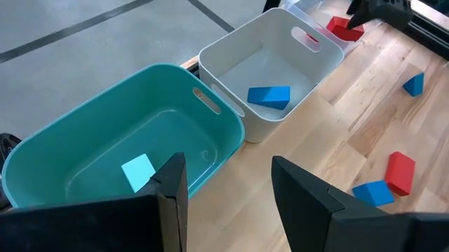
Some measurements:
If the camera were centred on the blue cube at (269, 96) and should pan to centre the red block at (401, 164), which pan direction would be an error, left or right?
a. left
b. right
a
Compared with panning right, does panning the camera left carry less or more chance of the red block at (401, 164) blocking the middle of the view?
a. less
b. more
a
